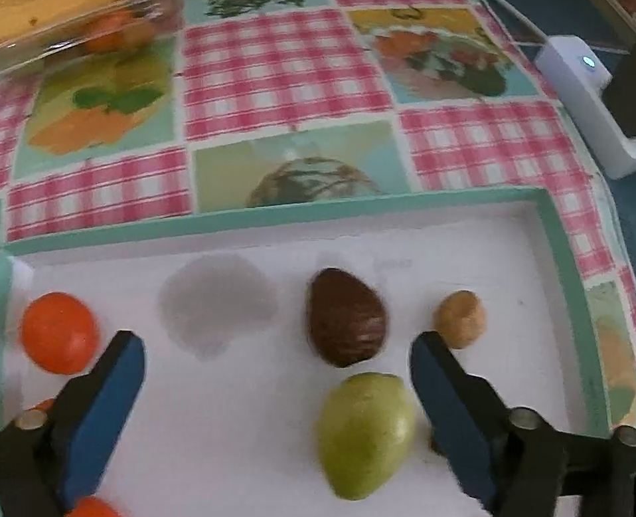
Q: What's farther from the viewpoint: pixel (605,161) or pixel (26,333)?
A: pixel (605,161)
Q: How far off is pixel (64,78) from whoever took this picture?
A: 0.236 m
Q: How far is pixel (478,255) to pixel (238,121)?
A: 0.151 m
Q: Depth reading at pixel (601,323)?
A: 0.196 m
